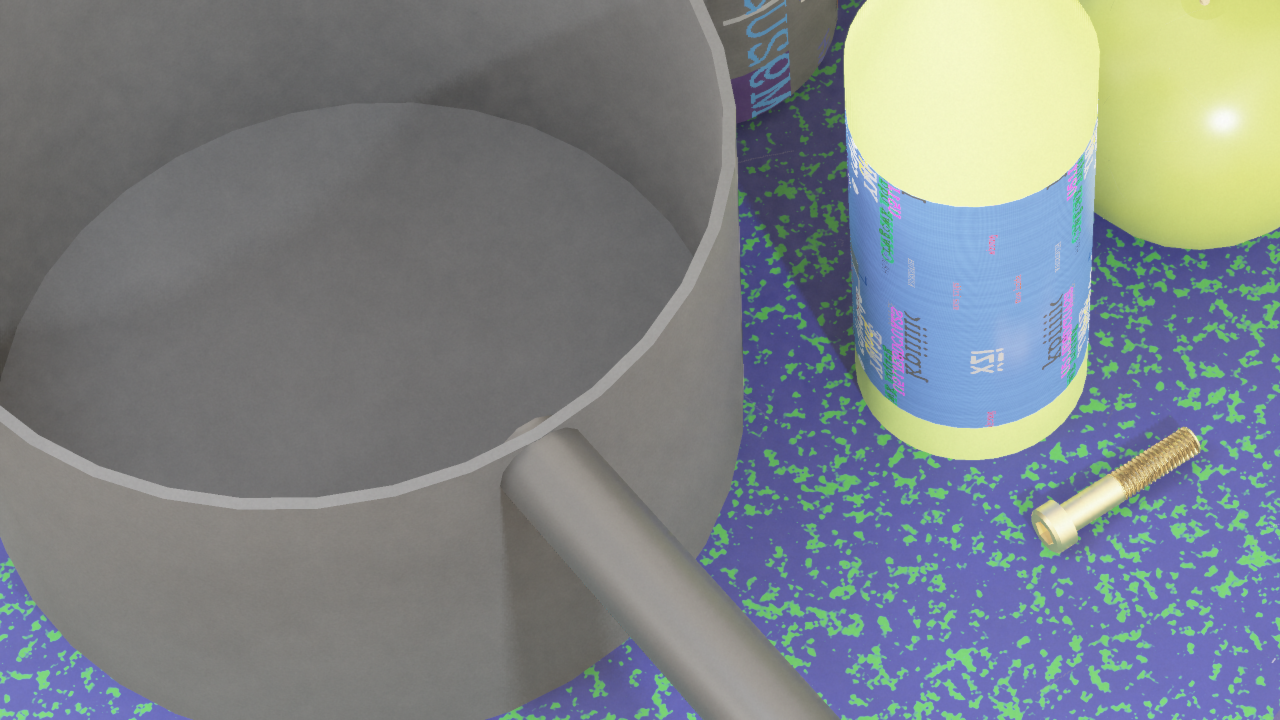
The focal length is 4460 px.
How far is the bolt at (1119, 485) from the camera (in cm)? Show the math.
Real size ≈ 4.7 cm
Opposite edges: (1038, 536), (1196, 438)
Size in the image = sqrt((1196 - 1038)^2 + (536 - 438)^2) = 186 px
Depth = focal length * real size / size in the image = 4460 * 4.7 / 186 = 112.7 cm
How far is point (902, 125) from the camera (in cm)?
100.9
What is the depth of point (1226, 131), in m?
1.090
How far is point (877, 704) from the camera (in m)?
1.079
